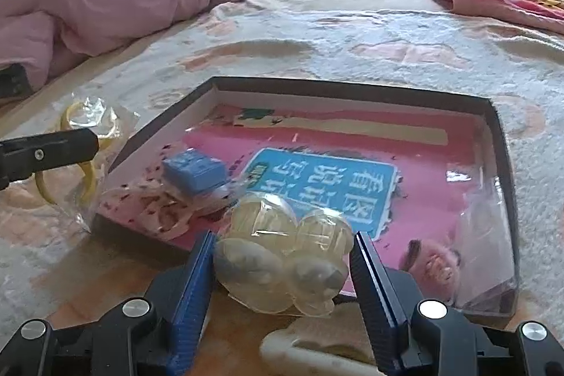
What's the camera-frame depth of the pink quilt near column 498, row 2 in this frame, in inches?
23.2 inches

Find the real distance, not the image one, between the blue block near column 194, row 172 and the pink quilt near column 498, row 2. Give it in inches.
27.2 inches

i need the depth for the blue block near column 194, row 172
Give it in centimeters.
23.5 centimeters

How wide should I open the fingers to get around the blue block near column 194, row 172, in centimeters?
4.0 centimeters

